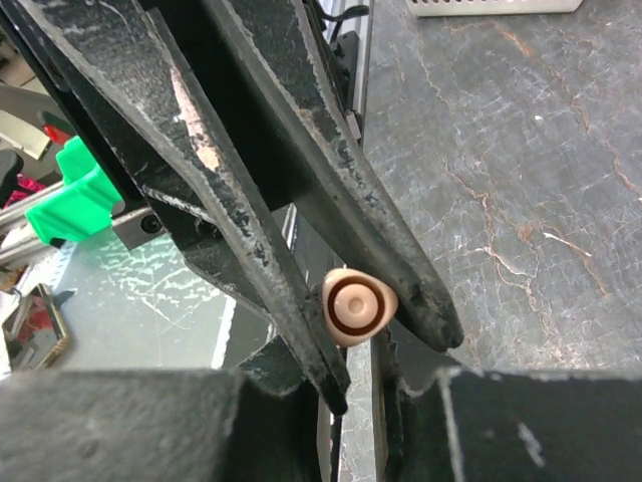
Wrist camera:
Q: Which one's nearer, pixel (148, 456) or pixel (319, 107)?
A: pixel (148, 456)
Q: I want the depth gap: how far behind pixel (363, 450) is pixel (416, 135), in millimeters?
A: 123
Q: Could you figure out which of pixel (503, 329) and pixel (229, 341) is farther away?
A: pixel (229, 341)
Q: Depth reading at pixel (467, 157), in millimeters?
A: 349
